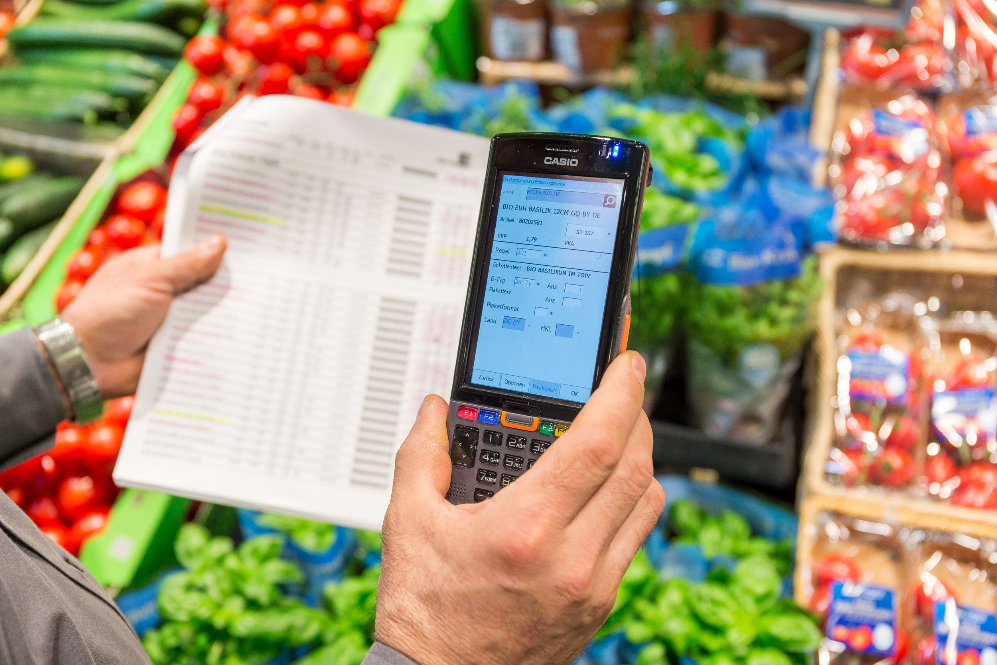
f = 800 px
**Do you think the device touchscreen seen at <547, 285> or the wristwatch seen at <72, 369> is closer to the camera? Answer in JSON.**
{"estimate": "device touchscreen"}

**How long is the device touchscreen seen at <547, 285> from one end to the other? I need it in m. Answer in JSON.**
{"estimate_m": 0.095}

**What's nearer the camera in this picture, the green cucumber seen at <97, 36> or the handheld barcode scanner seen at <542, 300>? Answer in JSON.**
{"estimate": "handheld barcode scanner"}

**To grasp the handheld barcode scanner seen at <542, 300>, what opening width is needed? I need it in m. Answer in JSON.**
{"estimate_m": 0.071}

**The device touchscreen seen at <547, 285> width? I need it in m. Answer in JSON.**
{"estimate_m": 0.052}

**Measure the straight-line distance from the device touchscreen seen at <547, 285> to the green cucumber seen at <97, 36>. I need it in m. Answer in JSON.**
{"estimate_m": 0.794}

